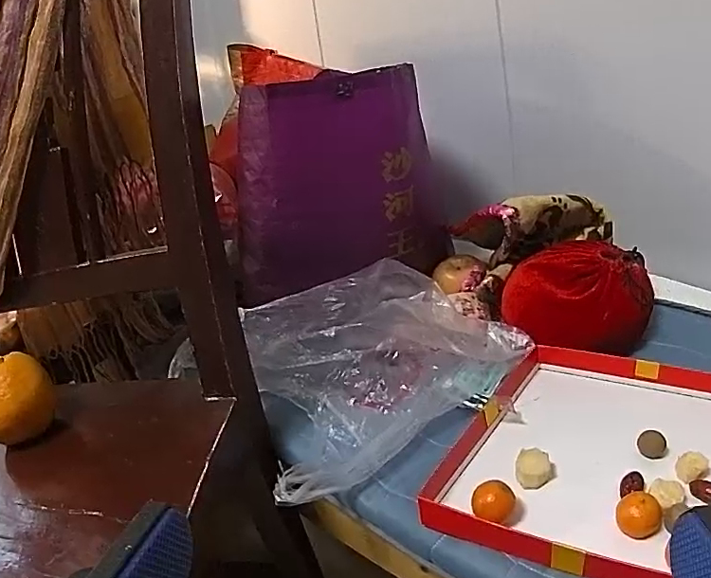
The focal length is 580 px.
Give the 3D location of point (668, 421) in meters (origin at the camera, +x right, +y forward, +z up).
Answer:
(0.285, 0.468, -0.119)

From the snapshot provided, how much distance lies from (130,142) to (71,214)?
0.300 feet

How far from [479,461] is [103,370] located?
1.605 feet

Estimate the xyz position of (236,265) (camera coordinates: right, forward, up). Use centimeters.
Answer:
(-15.9, 76.7, 3.2)

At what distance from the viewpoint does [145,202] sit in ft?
1.815

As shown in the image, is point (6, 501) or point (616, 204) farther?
point (616, 204)

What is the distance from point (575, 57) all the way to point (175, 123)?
509 mm

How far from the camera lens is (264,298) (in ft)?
2.286

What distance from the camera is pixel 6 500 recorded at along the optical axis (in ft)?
1.345

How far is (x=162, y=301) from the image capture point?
74.2 centimetres

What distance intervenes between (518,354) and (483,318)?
0.079 meters

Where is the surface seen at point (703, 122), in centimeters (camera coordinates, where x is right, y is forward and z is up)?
(40.4, 58.1, 20.8)

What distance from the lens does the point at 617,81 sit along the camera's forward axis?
0.644 m

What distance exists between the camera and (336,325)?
0.590 metres

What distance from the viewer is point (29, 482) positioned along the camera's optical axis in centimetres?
42.9

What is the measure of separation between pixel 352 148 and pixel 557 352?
30.9cm

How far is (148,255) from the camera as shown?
0.480 m

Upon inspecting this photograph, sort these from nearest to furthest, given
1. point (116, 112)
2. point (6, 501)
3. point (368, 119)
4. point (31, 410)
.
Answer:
point (6, 501)
point (31, 410)
point (116, 112)
point (368, 119)

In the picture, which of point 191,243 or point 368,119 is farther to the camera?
point 368,119

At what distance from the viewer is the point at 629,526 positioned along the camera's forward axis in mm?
356

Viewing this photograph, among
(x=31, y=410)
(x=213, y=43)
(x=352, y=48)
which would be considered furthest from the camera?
(x=213, y=43)

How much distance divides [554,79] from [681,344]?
0.383 meters

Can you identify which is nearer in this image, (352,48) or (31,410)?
(31,410)
